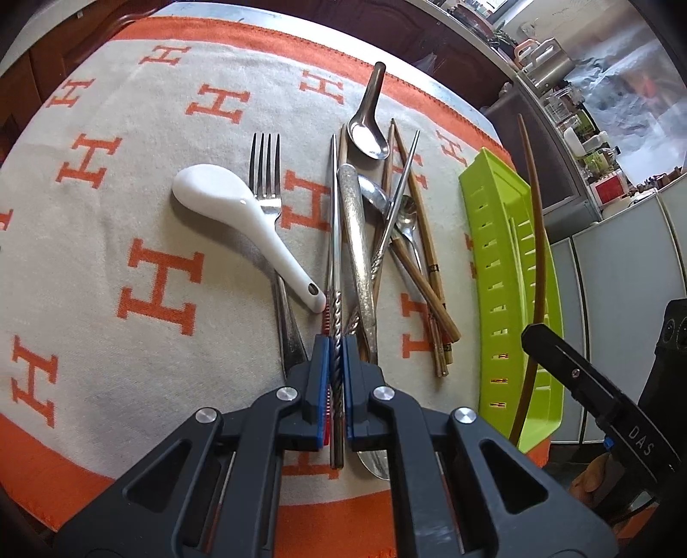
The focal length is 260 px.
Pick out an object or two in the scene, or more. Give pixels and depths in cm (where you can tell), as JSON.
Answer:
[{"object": "metal chopstick", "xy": [335, 215], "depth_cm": 16.1}, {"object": "white ceramic spoon", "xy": [241, 215], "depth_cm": 12.9}, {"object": "fork", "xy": [266, 172], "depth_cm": 15.7}, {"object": "orange-and-cream cloth", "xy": [107, 193]}]

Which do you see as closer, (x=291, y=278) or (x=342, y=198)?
(x=291, y=278)

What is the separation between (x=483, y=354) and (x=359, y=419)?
0.18 m

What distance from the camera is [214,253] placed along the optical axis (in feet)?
0.45

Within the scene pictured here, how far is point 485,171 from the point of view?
0.737 ft

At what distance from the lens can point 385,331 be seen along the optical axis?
0.17m

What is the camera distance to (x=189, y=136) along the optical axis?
147 mm

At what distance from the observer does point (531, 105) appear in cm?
61.7

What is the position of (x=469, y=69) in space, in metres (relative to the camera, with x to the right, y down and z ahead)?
(0.525, -0.791, 0.719)

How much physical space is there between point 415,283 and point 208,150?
0.17 m

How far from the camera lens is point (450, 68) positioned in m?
0.74

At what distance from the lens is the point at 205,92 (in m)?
0.16

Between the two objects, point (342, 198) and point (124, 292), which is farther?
point (342, 198)

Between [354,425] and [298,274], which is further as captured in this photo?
[298,274]

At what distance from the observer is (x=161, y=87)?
0.15 metres

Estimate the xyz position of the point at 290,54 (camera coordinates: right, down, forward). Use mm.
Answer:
(-52, -244, 222)

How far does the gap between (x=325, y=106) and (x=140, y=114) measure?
163 mm

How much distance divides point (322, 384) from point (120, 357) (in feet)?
0.35
